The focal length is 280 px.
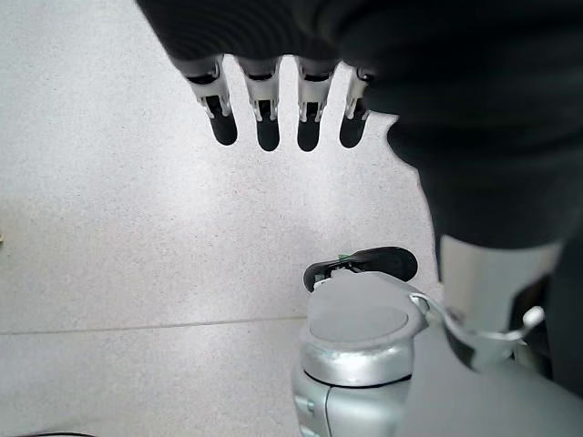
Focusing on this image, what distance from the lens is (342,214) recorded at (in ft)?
1.711

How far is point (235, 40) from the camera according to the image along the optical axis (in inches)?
2.95

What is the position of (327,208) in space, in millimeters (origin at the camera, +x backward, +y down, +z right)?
(-524, -48, 53)

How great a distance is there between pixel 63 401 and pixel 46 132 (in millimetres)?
516

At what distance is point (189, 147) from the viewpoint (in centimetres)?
54.9

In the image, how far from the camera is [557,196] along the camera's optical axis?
0.055 m

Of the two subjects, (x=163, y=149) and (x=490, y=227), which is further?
(x=163, y=149)

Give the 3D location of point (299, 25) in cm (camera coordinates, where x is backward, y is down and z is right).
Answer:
(-6.7, -4.9, 0.0)

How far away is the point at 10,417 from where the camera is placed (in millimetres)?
507

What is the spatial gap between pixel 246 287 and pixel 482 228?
47.7 centimetres

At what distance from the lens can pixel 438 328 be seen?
15.6 cm

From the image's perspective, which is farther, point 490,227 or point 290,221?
point 290,221

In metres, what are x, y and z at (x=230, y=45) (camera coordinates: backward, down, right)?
(-0.077, -0.052, -0.018)

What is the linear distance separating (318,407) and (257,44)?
16.7 cm

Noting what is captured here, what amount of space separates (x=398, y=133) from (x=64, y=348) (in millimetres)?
677

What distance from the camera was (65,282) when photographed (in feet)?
1.740

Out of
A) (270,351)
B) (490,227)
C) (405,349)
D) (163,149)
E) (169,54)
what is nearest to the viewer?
(490,227)

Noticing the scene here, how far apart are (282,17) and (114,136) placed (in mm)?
626

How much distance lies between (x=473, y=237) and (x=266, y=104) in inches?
5.18

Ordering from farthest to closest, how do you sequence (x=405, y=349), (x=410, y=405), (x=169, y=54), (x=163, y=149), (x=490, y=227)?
1. (x=163, y=149)
2. (x=405, y=349)
3. (x=410, y=405)
4. (x=169, y=54)
5. (x=490, y=227)

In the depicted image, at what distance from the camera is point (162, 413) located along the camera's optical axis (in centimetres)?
49.5

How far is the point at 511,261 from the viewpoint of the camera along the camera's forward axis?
0.066 metres

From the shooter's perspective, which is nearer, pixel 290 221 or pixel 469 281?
pixel 469 281
